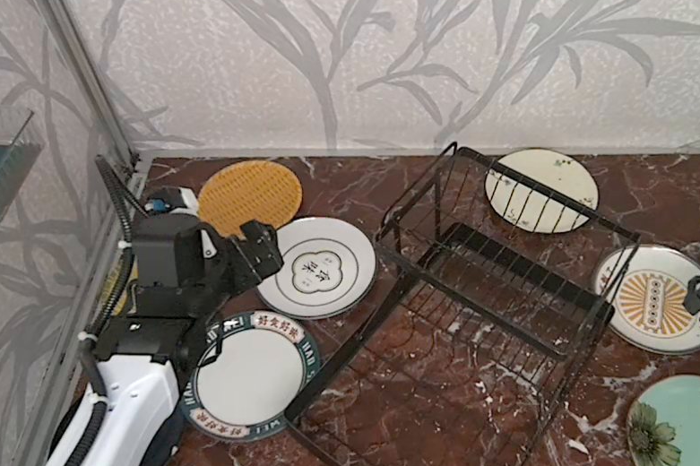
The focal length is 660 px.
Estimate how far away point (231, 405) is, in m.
0.928
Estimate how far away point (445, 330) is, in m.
0.993
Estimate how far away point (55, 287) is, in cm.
105.8
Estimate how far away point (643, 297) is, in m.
1.045
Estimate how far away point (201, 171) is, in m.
1.226
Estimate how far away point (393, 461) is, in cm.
87.4
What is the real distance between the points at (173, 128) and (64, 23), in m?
0.269
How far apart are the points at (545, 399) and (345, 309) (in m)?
0.324
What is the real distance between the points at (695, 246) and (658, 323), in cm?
18.4
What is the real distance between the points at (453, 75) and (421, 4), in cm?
15.3
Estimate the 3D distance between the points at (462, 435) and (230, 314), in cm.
39.1
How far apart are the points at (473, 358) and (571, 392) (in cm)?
14.8
